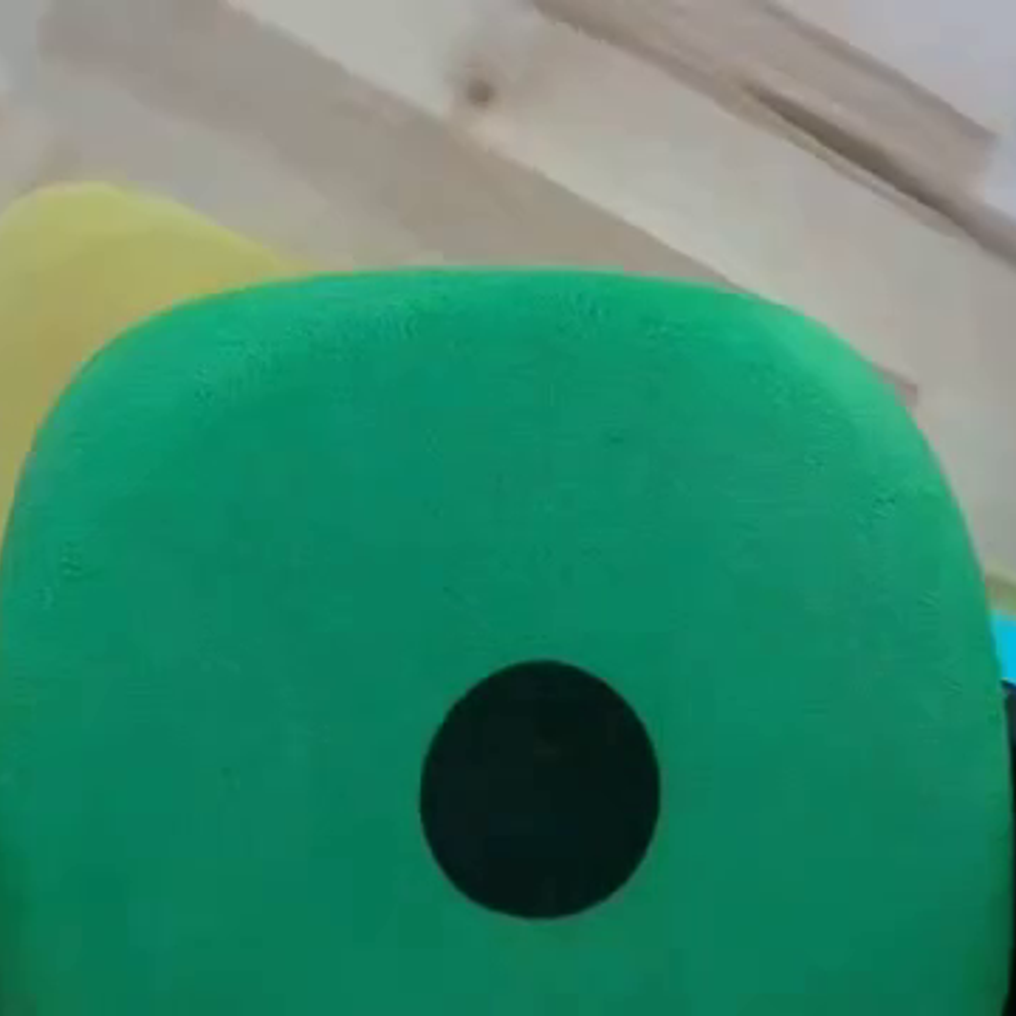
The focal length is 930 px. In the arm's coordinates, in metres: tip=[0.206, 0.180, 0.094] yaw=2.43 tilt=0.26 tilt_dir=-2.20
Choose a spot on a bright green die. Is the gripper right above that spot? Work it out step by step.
Bright green die: pixel (481, 650)
Going straight down, the gripper lands at: (484, 658)
Gap right in the image ~ -0.004 m
Gap up in the image ~ 0.014 m
Image right, in the arm's axes = (cos(yaw), sin(yaw)) = (cos(2.43), sin(2.43)) = (-0.757, 0.653)
Image up, in the arm's axes = (-sin(yaw), cos(yaw)) = (-0.653, -0.757)
Move = gap right * image right + gap up * image up = -0.004 * (-0.757, 0.653) + 0.014 * (-0.653, -0.757) = (-0.006, -0.013) m
New position = tip + move = (0.206, 0.180) + (-0.006, -0.013) = (0.200, 0.167) m
Distance to move = sqrt((-0.006)**2 + (-0.013)**2) = 0.014 m
Lined up (within 0.02 m)? 0.014 < 0.02, so yes
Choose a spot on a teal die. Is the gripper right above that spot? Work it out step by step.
Teal die: pixel (258, 622)
Going straight down, the gripper lands at: (484, 658)
Gap right in the image ~ -0.019 m
Gap up in the image ~ 0.016 m
Image right, in the arm's axes = (cos(yaw), sin(yaw)) = (cos(2.43), sin(2.43)) = (-0.757, 0.653)
Image up, in the arm's axes = (-sin(yaw), cos(yaw)) = (-0.653, -0.757)
Move = gap right * image right + gap up * image up = -0.019 * (-0.757, 0.653) + 0.016 * (-0.653, -0.757) = (0.004, -0.025) m
New position = tip + move = (0.206, 0.180) + (0.004, -0.025) = (0.210, 0.155) m
Distance to move = sqrt(0.004**2 + (-0.025)**2) = 0.025 m
Lined up (within 0.02 m)? 0.025 >= 0.02, so no
